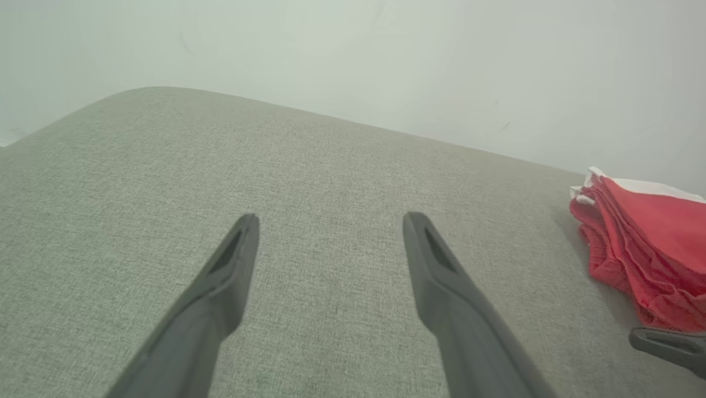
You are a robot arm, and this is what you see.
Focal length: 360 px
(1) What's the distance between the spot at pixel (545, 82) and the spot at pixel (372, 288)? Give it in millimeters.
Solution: My estimate is 556 mm.
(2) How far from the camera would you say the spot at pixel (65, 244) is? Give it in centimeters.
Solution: That's 21 cm.
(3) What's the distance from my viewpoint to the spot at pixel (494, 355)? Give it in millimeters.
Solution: Depth: 66 mm.
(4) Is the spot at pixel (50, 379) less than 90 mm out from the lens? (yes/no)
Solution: No.
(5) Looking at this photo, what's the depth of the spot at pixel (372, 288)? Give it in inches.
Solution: About 9 in.
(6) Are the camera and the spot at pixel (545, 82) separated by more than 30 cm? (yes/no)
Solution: Yes.
